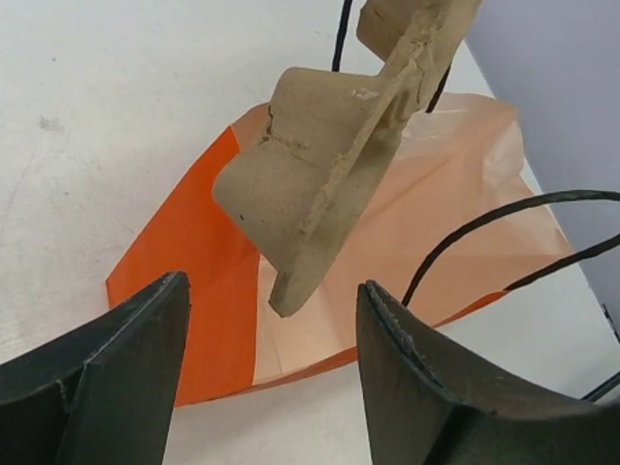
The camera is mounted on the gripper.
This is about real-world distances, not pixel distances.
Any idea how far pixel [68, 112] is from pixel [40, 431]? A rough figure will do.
approximately 469 mm
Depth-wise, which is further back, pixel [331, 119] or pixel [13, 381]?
pixel [331, 119]
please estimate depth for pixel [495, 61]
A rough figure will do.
approximately 866 mm
